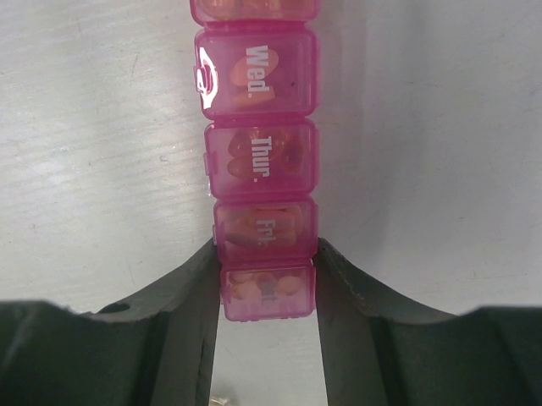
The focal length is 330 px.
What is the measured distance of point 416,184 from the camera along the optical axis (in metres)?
0.148

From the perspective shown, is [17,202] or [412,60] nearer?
[412,60]

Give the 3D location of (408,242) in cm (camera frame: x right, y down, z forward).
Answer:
(6.9, 1.9, 16.1)

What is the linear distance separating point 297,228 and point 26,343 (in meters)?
0.099

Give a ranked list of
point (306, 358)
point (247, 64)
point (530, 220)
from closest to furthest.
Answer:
point (247, 64) < point (530, 220) < point (306, 358)

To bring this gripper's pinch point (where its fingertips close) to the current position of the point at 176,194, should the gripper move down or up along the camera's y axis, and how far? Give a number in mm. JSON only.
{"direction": "up", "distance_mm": 22}

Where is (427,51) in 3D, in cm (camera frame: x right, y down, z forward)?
(6.2, -6.0, 12.6)

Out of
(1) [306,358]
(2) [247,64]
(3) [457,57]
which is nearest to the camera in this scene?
(2) [247,64]

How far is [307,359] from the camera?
19.7 centimetres

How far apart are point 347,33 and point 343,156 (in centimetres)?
4.8

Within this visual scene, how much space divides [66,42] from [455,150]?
16.8cm

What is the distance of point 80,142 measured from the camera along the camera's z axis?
0.482ft

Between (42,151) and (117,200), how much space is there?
0.039 metres

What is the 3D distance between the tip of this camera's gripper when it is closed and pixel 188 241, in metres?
0.043

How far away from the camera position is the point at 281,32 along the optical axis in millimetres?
103

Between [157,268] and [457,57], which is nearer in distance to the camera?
[457,57]

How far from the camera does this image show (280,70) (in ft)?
0.350

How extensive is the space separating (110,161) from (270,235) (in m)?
0.084

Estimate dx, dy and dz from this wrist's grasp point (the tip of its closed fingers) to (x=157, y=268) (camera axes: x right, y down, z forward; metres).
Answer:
(-0.058, 0.017, 0.024)

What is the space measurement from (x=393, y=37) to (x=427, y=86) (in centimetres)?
2.4

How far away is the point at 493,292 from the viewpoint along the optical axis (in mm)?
171

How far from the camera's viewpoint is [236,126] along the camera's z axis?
0.370 feet

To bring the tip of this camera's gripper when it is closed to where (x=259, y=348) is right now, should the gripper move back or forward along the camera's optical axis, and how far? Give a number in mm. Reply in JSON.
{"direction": "forward", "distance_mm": 46}

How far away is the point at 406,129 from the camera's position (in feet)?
0.455

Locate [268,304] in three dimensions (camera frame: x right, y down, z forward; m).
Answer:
(0.000, 0.040, 0.132)

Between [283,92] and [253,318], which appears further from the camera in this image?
[253,318]

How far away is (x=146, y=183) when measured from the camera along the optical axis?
154 mm
